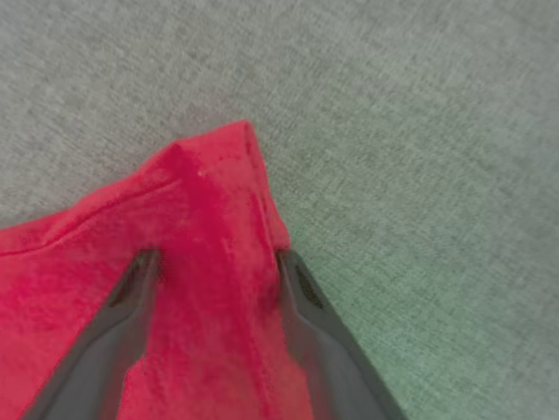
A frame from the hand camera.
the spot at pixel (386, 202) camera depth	9.7 centimetres.
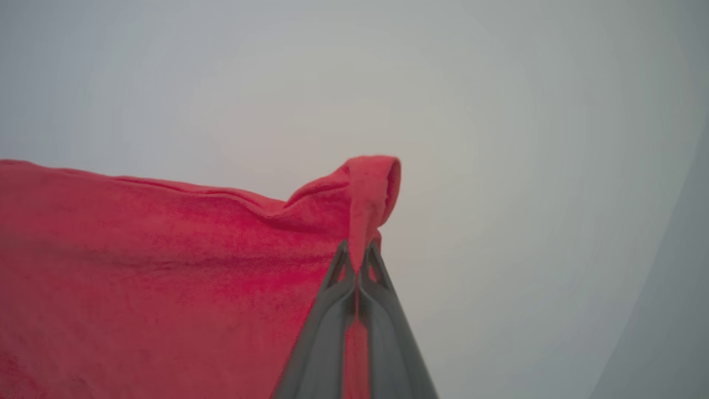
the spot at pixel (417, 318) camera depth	35.2 centimetres.
